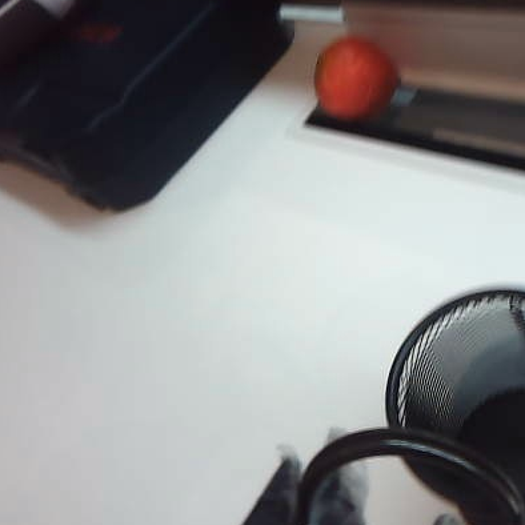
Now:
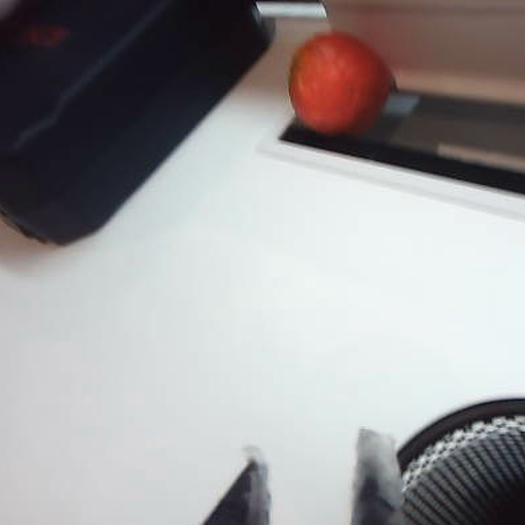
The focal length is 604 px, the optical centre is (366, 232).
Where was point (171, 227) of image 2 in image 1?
[214, 197]
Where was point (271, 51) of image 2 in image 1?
[291, 51]
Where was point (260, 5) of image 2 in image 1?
[282, 9]
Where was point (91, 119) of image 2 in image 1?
[149, 106]
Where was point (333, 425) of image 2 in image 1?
[358, 341]
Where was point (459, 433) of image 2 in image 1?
[454, 312]
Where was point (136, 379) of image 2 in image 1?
[196, 314]
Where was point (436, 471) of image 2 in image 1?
[439, 336]
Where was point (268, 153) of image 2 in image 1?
[294, 136]
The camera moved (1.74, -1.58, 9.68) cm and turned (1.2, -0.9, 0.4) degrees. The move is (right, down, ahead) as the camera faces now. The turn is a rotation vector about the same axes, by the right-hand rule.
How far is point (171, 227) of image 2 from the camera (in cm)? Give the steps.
Same point in image 1: (214, 197)
Lens distortion: small
With the camera's turn undone = (214, 197) rotated by (-1.2, 0.9, -0.4) degrees = (224, 211)
Parallax in x = 224 - 171 = 53 px
Pixels from centre = 224 - 366 = -142 px
Depth = (focal length · move right - pixels from centre · move ahead) / parallax = (604 · 1.74 - (-142) · 9.68) / 53 = (1050.96 - (-1374.56)) / 53 = 2425.52 / 53 = 45.8 cm
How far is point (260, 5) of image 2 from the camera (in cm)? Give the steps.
Same point in image 1: (282, 9)
Lens distortion: small
With the camera's turn undone = (282, 9) rotated by (-1.2, 0.9, -0.4) degrees = (291, 24)
Parallax in x = 291 - 260 = 31 px
Pixels from centre = 291 - 366 = -75 px
Depth = (focal length · move right - pixels from centre · move ahead) / parallax = (604 · 1.74 - (-75) · 9.68) / 31 = (1050.96 - (-726)) / 31 = 1776.96 / 31 = 57.3 cm
